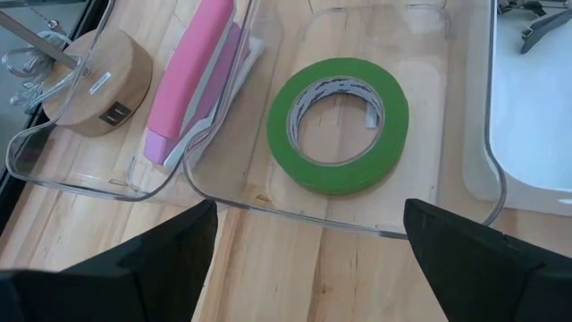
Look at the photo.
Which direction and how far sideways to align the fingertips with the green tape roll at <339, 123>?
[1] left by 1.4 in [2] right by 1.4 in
2
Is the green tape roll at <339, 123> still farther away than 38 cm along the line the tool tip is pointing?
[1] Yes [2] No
2
